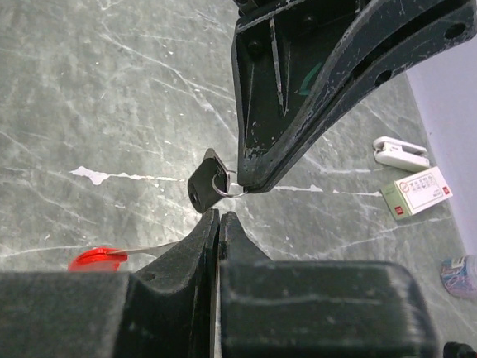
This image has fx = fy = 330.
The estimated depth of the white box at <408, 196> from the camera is 48.6 centimetres.
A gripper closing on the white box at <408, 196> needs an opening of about 5.3 centimetres.
